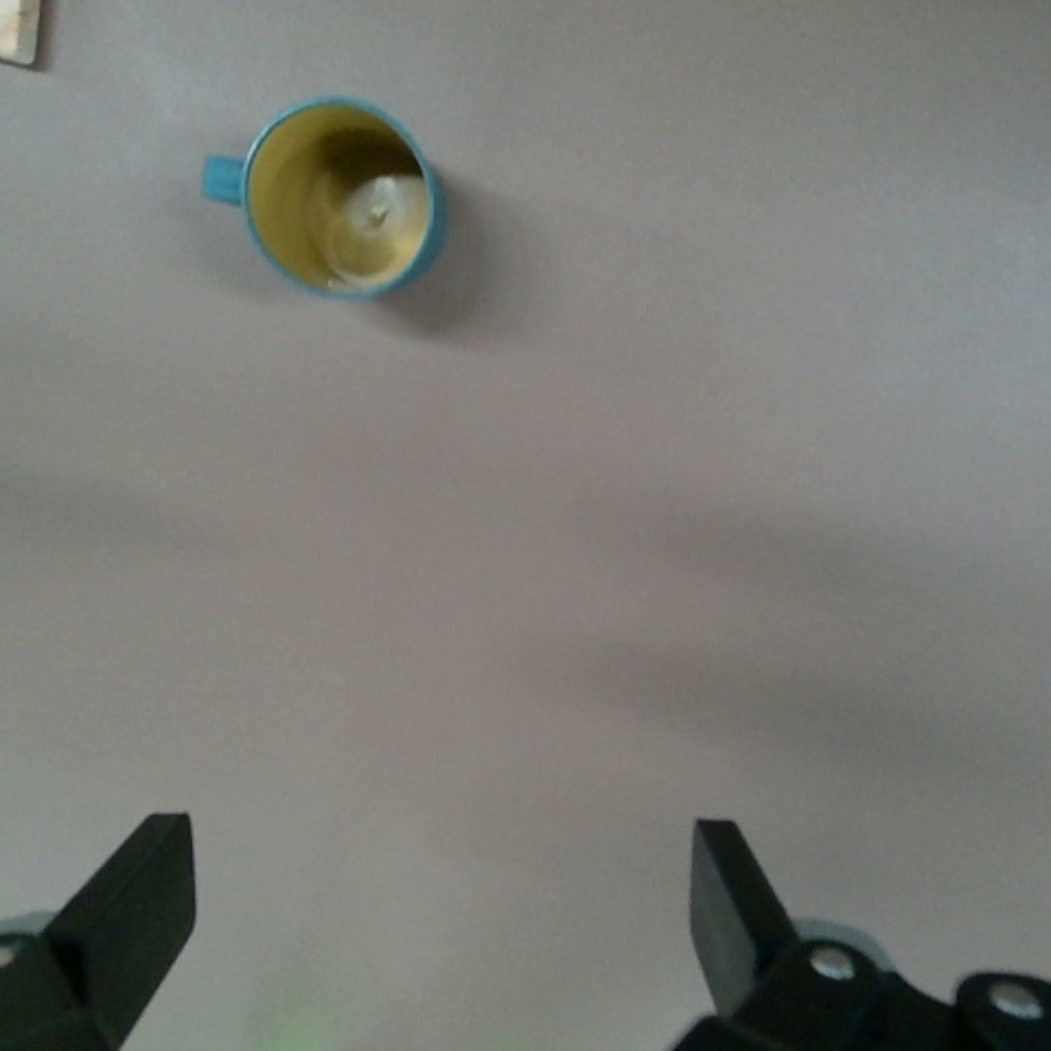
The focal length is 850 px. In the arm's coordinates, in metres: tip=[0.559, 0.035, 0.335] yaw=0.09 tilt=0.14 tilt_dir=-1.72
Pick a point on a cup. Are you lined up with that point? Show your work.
Cup: pixel (338, 191)
Where the gripper would land: (501, 484)
Gap right in the image: about -0.085 m
Gap up in the image: about 0.161 m
Image right, in the arm's axes = (cos(yaw), sin(yaw)) = (cos(0.09), sin(0.09)) = (0.996, 0.090)
Image up, in the arm's axes = (-sin(yaw), cos(yaw)) = (-0.090, 0.996)
Move = gap right * image right + gap up * image up = -0.085 * (0.996, 0.090) + 0.161 * (-0.090, 0.996) = (-0.099, 0.153) m
Target = tip + move = (0.559, 0.035) + (-0.099, 0.153) = (0.460, 0.188) m
Distance to move = sqrt((-0.099)^2 + 0.153^2) = 0.182 m
Lined up (within 0.02 m)? 0.182 >= 0.02, so no
